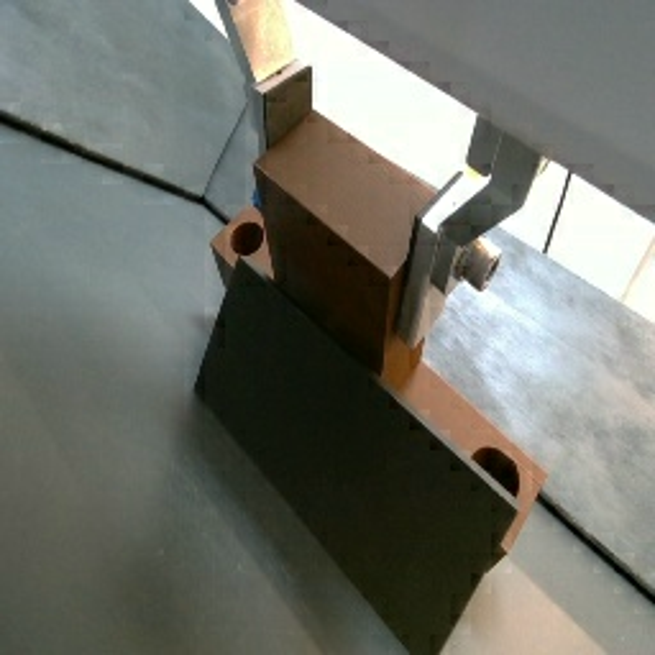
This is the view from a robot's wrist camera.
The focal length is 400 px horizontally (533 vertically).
How far away from the viewer does pixel column 354, row 441 sit (mm)? Digits only.

136

Which is closest to the camera between pixel column 628, row 566 and pixel column 254, row 564?

pixel column 254, row 564

depth from camera for pixel column 638, row 303
In mm, please. Digits only.

613

Please tell me the depth of pixel column 390, row 272 as seen from the camera. In mm, please. Digits only.

117

Which of the two, pixel column 556, row 295 or pixel column 495, row 487, is further from the camera?

pixel column 556, row 295

Report the point-to-point distance between pixel column 390, row 272 and pixel column 254, row 564. In mm, please. Digits only.

76

I need the actual distance from pixel column 354, row 441 to pixel column 495, row 487, not the on-screen one. In mm, please. Digits only.

45

what is distance between pixel column 628, row 566 and pixel column 638, row 303
In mm, please. Digits only.

456

